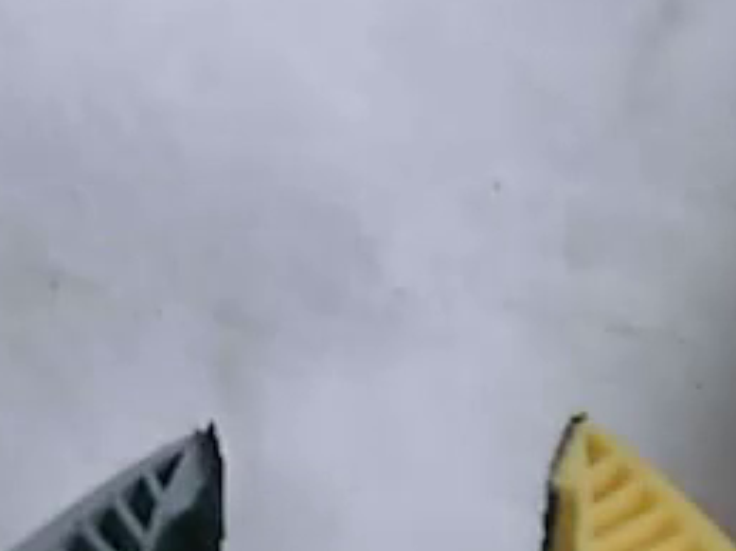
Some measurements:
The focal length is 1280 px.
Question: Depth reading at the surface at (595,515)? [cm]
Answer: about 12.1 cm

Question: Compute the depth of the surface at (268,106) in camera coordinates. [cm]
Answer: about 15.2 cm

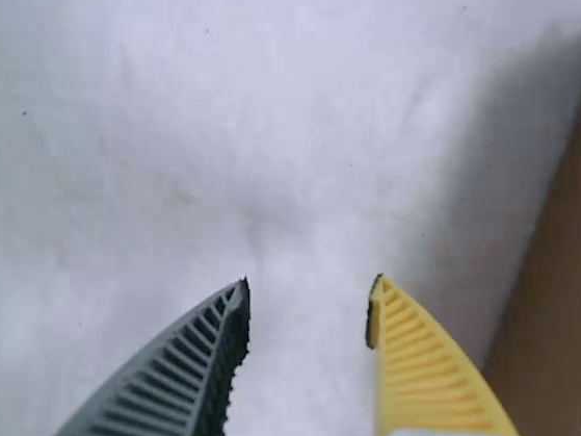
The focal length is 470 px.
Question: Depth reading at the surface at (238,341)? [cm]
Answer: about 11.6 cm

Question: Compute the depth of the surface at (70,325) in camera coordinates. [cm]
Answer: about 15.2 cm

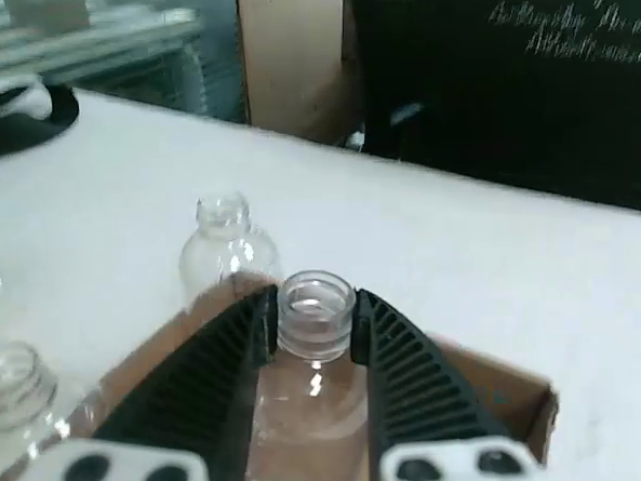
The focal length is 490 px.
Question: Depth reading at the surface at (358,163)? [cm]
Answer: about 50.0 cm

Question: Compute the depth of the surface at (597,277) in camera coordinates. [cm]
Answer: about 34.9 cm

